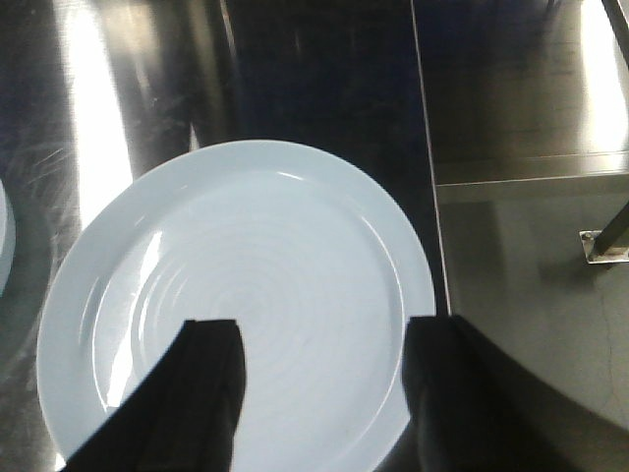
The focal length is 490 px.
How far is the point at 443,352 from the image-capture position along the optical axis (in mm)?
95

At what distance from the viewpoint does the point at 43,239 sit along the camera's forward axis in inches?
11.12

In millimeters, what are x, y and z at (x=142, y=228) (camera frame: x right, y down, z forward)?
(-94, 4, 264)

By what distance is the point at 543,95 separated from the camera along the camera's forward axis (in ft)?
2.657

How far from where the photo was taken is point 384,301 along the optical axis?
0.231 meters

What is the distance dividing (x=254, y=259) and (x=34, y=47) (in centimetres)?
26.2

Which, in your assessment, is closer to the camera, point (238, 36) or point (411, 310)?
point (411, 310)

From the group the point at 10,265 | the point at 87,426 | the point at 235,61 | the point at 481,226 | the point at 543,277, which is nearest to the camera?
the point at 87,426

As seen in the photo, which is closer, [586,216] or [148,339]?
[148,339]

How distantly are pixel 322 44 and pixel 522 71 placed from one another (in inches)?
25.01

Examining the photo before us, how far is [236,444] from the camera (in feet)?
0.714

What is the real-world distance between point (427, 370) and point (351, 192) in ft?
0.559

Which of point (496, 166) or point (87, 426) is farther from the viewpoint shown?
point (496, 166)

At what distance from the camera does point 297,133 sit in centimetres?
29.7

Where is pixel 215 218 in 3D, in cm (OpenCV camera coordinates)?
(-5.5, -0.2, 26.4)

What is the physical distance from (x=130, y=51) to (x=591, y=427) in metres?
0.365

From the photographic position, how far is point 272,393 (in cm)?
22.0

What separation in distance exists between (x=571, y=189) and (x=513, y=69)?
9.67 inches

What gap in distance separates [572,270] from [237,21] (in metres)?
0.985

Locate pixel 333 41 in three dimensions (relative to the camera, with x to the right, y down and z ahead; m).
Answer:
(0.011, -0.122, 0.331)

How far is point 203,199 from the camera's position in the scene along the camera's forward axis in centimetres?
27.0

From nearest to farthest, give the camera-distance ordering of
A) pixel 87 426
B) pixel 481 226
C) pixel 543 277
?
pixel 87 426, pixel 543 277, pixel 481 226

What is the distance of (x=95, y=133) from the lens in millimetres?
318
